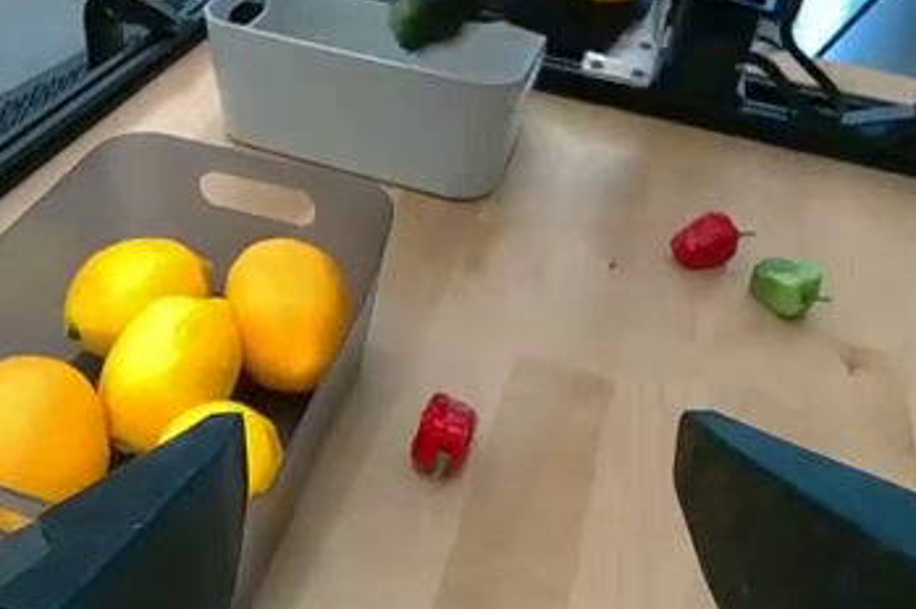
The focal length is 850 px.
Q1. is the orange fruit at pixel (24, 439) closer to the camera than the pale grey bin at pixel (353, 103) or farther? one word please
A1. closer

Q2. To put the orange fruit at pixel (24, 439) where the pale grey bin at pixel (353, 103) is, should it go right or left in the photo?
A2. right

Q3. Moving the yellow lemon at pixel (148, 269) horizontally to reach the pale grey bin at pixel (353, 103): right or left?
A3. right

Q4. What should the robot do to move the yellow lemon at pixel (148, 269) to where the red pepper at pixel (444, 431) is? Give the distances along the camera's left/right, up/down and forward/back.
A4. right: 124 millimetres, down: 67 millimetres, back: 15 millimetres

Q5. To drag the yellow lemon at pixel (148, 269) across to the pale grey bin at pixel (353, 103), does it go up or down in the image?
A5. up

